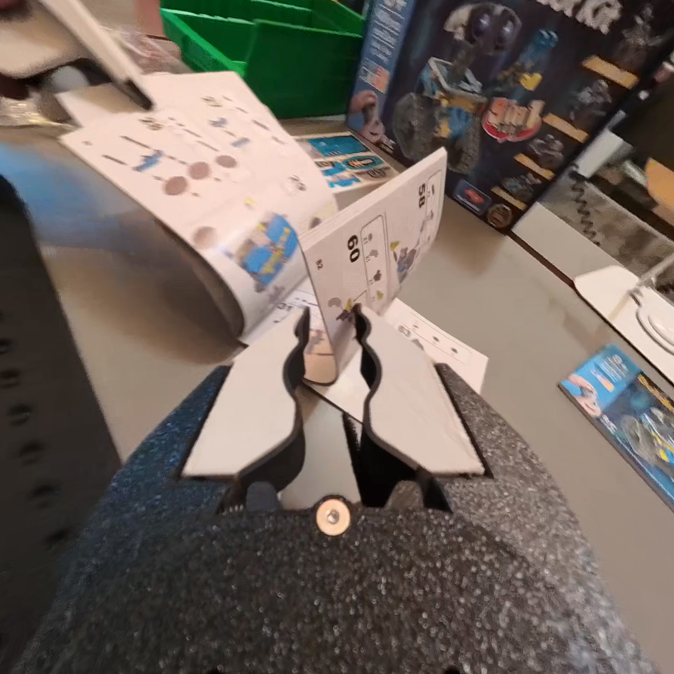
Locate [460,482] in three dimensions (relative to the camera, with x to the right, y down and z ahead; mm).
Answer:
(27, 31, 61)

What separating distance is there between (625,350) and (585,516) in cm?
23.3

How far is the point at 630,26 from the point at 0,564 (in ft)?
1.783

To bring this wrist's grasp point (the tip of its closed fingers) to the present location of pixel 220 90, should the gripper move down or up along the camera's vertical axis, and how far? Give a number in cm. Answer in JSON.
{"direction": "up", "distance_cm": 17.5}

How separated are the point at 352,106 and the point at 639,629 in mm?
634

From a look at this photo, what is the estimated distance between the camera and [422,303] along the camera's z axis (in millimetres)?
286

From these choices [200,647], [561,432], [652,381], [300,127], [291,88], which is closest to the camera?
[200,647]

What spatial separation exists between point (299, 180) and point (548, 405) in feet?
0.946

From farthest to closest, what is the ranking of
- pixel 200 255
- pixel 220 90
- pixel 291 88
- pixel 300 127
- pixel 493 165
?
pixel 300 127, pixel 291 88, pixel 493 165, pixel 220 90, pixel 200 255

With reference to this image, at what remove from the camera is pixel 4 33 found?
0.159 m

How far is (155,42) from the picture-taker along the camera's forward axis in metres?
0.451

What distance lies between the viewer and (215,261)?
168 millimetres

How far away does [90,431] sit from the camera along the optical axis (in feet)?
0.488

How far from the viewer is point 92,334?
7.33 inches

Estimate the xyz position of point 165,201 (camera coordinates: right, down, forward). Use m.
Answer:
(-0.100, -0.079, 0.164)

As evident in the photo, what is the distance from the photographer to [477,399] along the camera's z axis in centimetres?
8.1

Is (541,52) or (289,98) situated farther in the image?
(289,98)

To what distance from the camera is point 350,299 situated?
144 mm

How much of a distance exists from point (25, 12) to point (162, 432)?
262 mm

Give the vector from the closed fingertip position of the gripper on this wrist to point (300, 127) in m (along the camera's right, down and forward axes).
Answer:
(-0.055, -0.301, 0.275)

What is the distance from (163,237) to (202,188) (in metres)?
0.094

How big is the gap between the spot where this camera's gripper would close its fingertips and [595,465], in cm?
25.7

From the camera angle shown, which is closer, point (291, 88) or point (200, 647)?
point (200, 647)

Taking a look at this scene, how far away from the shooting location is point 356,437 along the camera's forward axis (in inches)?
7.66

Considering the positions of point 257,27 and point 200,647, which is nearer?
point 200,647

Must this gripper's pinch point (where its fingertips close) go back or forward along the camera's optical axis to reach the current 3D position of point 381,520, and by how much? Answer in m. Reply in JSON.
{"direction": "back", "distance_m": 0.101}

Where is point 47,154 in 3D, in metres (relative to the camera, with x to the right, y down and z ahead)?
(-0.268, -0.169, 0.262)
